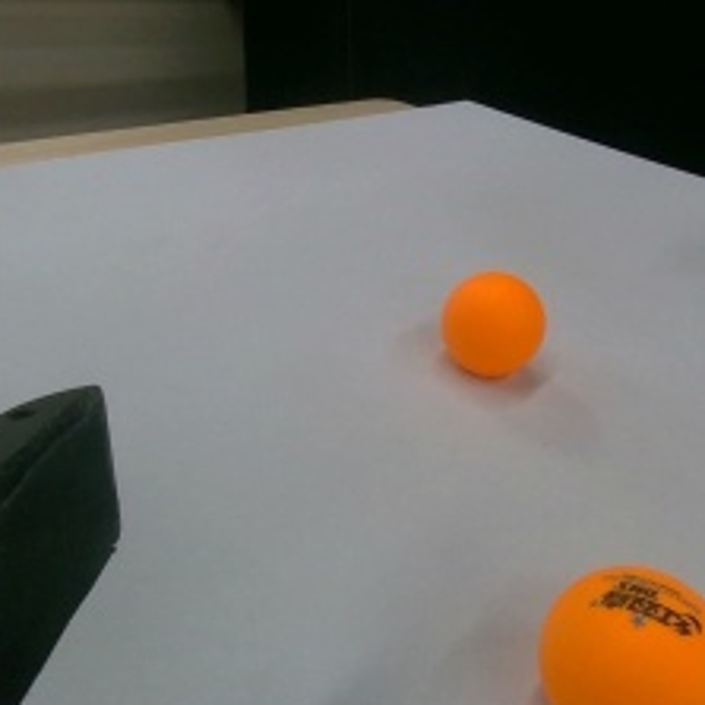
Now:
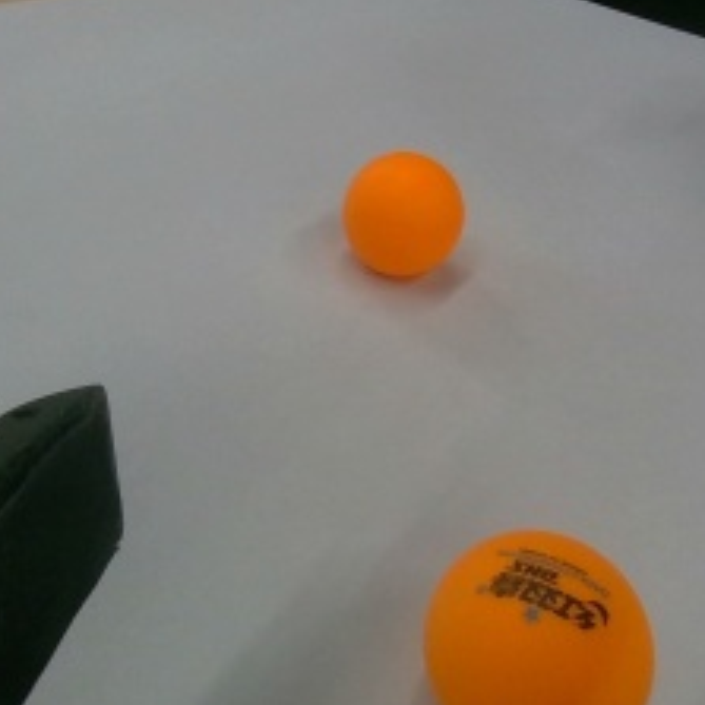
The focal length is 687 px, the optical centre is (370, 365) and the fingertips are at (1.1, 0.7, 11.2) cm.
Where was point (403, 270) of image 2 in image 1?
[492, 369]
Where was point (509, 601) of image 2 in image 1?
[618, 610]
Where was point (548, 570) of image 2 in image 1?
[649, 589]
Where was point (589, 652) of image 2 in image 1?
[687, 655]
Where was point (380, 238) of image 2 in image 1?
[474, 340]
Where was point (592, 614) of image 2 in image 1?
[688, 624]
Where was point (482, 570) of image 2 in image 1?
[593, 590]
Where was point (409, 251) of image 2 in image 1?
[499, 351]
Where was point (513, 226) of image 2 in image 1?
[584, 339]
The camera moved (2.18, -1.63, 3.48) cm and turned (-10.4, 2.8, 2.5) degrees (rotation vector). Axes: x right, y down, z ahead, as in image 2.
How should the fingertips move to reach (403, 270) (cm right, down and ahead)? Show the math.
In image 1: (492, 369)
Lens distortion: small
Without the rotation = (492, 369) rotated by (10.4, -2.8, -2.5) degrees = (457, 239)
Shift in x = 457 − 403 = 54 px
Pixels from centre = 457 − 370 = 87 px
Depth = (focal length × move right − pixels from centre × move ahead) / shift = (687 × 2.18 − 87 × 3.48) / 54 = (1497.66 − 302.76) / 54 = 1194.9 / 54 = 22.1 cm
Right of the camera = (x − centre x) × depth / focal length = (403 − 370) × 22.1 / 687 = 1.1 cm
Down from the camera = (y − centre y) × depth / focal length = (270 − 365) × 22.1 / 687 = -3.1 cm
From the fingertips = (right, down, depth) − fingertips = (1.1, -3.1, 22.1) − (1.1, 0.7, 11.2) = (0.0, -3.8, 10.9) cm
Is that point where the fingertips would close? no
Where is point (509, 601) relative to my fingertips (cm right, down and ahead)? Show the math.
In image 1: (618, 610)
Lens distortion: small
Without the rotation = (618, 610) rotated by (10.4, -2.8, -2.5) degrees = (578, 464)
Shift in y = 464 − 601 = -137 px
Pixels from centre = 464 − 365 = 99 px
Depth = (focal length × move down − pixels from centre × move ahead) / shift = (687 × (-1.63) − 99 × 3.48) / (-137) = (-1119.81 − 344.52) / (-137) = -1464.33 / (-137) = 10.7 cm
Right of the camera = (x − centre x) × depth / focal length = (509 − 370) × 10.7 / 687 = 2.2 cm
Down from the camera = (y − centre y) × depth / focal length = (601 − 365) × 10.7 / 687 = 3.7 cm
From the fingertips = (right, down, depth) − fingertips = (2.2, 3.7, 10.7) − (1.1, 0.7, 11.2) = (1.1, 3.0, -0.5) cm
Is that point where the fingertips would close? no
